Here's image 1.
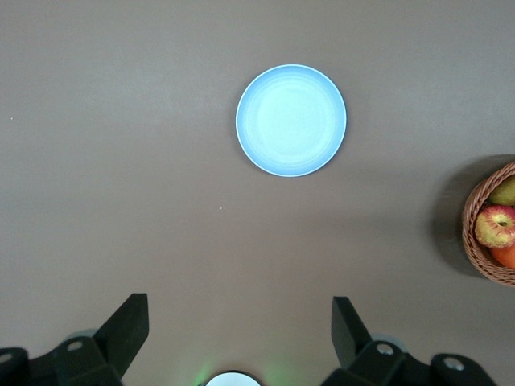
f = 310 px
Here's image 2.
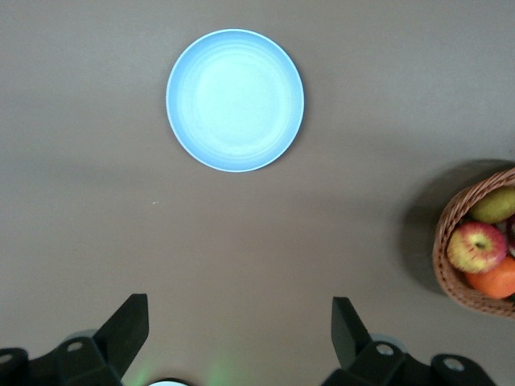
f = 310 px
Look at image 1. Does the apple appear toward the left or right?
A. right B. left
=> A.
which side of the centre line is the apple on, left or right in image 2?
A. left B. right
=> B.
